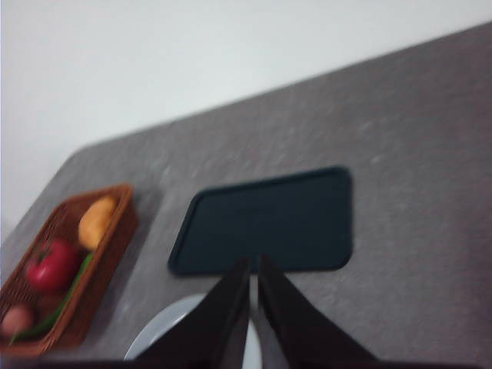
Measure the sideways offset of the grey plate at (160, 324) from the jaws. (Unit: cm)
About 11.6 centimeters to the left.
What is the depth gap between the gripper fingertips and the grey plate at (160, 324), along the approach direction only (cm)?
24.1 centimeters.
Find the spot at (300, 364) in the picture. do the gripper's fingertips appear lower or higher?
In the picture, the gripper's fingertips appear higher than the spot at (300, 364).
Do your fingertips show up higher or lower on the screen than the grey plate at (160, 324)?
The fingertips are higher in the photo.
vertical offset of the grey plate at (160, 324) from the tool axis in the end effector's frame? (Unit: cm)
Move 25.3 centimeters down.
